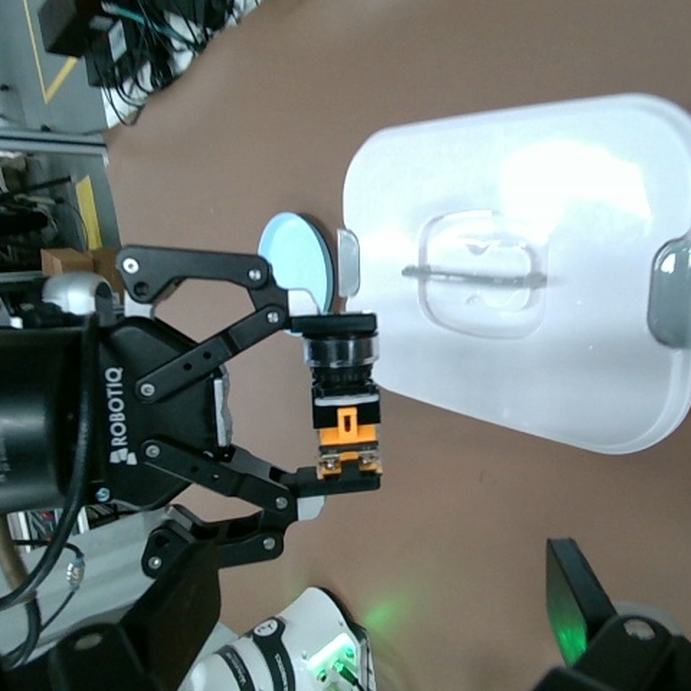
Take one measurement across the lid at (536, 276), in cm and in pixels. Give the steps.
Real size ~ 23.6 cm
Edge pixels: (536, 105), (536, 435)
Apparent size = 435 - 105 = 330 px
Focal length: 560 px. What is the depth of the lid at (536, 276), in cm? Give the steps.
Distance = focal length * real size / apparent size = 560 * 23.6 / 330 = 40.0 cm
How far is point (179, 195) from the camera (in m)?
1.093
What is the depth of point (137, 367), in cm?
23.6
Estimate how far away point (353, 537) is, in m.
0.870
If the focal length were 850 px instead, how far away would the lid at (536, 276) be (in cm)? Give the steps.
Distance = focal length * real size / apparent size = 850 * 23.6 / 330 = 60.8 cm
